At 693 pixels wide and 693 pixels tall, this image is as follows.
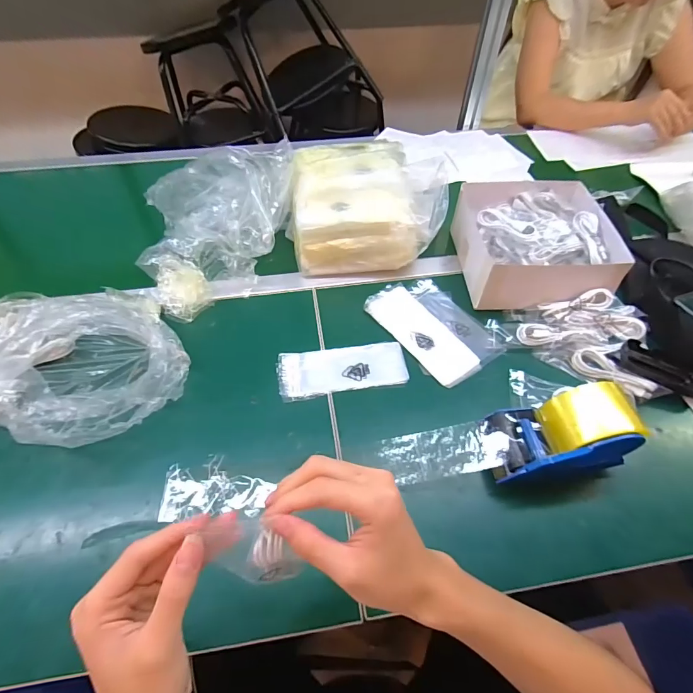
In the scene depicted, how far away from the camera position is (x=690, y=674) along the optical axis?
35.13 inches

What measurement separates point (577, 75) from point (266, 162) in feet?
3.224

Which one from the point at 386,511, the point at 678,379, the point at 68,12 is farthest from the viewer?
the point at 68,12

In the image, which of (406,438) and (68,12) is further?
(68,12)

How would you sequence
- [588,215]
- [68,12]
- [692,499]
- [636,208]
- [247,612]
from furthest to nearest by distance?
1. [68,12]
2. [636,208]
3. [588,215]
4. [692,499]
5. [247,612]

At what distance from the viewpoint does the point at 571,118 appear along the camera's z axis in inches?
38.48

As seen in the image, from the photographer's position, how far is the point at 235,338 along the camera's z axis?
1.998 feet

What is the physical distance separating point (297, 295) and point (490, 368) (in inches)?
12.18

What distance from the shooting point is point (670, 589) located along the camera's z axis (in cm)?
109.3

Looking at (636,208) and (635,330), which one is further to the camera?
(636,208)

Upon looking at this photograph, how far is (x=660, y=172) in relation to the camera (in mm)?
1008

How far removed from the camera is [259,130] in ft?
4.598

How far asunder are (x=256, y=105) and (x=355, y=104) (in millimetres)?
402

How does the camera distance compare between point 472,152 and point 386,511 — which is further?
point 472,152

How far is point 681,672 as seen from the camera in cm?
91.2

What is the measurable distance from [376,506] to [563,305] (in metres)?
0.460

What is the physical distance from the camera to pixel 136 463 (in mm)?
509

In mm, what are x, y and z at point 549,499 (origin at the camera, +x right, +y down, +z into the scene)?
(224, 169, 441)

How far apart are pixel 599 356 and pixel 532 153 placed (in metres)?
0.634

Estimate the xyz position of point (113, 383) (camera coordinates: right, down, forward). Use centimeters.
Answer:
(-31.1, 4.9, 53.2)

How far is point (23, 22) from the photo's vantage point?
4.492 ft

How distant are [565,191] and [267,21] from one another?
1488 mm

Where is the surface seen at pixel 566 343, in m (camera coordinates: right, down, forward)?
(0.304, -0.004, 0.551)
